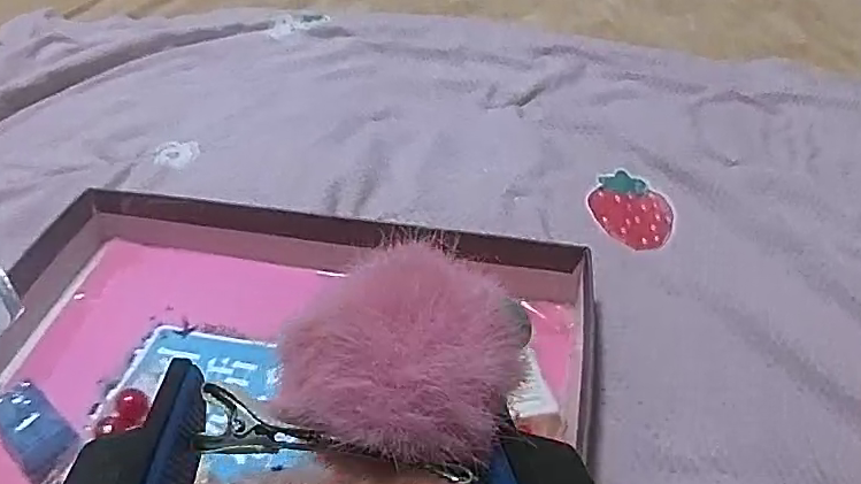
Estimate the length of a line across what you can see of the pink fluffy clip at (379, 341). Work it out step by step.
Real size ≈ 3.5 cm
Endpoints: (304, 311), (509, 395)
Apparent size = √((509 - 304)² + (395 - 311)²) = 222 px
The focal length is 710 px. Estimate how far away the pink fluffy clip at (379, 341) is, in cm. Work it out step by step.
Depth = focal length × real size / apparent size = 710 × 3.5 / 222 = 11.2 cm
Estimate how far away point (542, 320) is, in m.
0.354
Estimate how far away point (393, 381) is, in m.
0.102
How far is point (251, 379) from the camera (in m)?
0.340
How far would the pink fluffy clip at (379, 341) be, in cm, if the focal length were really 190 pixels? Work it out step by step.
Depth = focal length × real size / apparent size = 190 × 3.5 / 222 = 3.0 cm
